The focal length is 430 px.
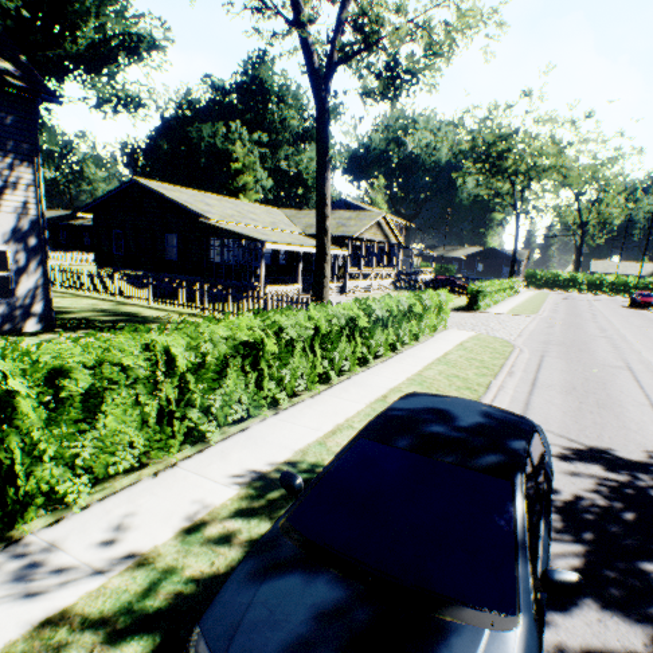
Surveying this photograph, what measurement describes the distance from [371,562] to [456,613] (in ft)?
1.88

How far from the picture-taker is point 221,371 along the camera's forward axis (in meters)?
6.73

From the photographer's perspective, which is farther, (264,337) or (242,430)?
(264,337)

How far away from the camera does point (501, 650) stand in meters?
2.12

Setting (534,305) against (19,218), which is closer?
(19,218)

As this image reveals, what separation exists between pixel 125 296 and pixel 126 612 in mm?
21104

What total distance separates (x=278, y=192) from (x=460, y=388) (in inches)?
2559

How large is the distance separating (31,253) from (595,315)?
35665 mm

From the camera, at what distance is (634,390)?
11675mm

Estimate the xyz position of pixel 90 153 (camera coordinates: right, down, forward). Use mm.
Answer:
(-43239, -31184, 82930)

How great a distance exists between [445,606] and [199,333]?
4.94 m

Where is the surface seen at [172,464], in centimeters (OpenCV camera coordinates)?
(-210, 191, 577)

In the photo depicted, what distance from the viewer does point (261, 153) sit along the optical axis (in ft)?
210

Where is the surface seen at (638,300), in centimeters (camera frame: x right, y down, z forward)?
(3093, -240, 4243)

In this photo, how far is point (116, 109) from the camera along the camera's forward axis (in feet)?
156

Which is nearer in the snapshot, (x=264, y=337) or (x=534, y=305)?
(x=264, y=337)

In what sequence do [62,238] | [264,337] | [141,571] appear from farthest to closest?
1. [62,238]
2. [264,337]
3. [141,571]

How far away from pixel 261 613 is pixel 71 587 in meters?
2.26

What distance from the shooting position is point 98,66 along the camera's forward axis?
47.4 metres

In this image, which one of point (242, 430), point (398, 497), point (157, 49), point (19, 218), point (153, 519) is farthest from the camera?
point (157, 49)

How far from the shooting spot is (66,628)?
314 cm

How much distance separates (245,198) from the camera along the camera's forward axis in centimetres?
5735

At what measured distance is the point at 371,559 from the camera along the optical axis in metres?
2.66
